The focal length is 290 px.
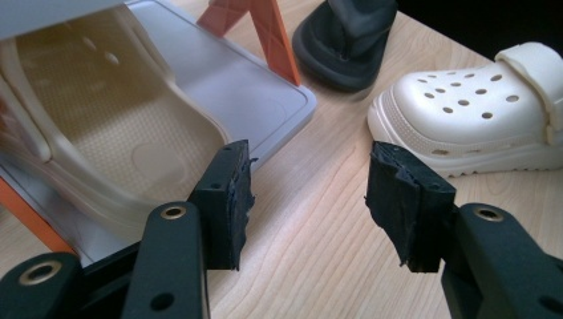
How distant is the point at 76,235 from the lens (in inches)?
6.90

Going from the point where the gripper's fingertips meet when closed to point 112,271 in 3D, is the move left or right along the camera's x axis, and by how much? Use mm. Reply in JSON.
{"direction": "left", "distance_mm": 49}

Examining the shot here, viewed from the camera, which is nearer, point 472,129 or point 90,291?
point 90,291

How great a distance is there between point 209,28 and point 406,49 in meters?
0.279

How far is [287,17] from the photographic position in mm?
402

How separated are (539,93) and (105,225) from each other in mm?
331

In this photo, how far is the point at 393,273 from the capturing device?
211mm

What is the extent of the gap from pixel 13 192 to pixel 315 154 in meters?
0.204

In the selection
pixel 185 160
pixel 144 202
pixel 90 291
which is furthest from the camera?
pixel 185 160

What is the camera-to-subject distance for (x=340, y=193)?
24.4 centimetres

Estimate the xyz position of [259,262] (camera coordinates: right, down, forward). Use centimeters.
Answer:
(-1.5, 7.0, 19.7)

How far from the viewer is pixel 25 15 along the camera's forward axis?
111 mm

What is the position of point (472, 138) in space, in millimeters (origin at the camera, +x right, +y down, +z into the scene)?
(157, -17, 237)

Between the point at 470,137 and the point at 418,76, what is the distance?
0.230 feet

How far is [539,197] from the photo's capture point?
0.945ft

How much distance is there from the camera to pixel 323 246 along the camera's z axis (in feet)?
0.699

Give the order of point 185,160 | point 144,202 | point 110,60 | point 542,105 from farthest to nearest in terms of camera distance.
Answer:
point 542,105
point 110,60
point 185,160
point 144,202

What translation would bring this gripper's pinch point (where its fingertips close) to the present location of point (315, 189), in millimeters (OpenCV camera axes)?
(19, 17, 128)

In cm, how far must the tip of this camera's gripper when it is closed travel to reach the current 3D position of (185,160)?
9.8

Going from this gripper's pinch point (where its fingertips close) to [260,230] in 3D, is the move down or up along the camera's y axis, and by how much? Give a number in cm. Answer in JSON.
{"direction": "down", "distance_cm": 4.4}

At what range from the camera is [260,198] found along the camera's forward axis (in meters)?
0.226

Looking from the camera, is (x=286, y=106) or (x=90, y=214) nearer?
(x=90, y=214)

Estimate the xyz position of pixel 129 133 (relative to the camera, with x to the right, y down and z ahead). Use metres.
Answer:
(-0.100, -0.017, 0.189)

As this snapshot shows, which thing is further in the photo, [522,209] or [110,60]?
[522,209]

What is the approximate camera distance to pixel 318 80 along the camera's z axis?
0.329 metres

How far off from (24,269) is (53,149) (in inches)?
4.49

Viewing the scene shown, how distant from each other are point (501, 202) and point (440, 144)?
0.342ft
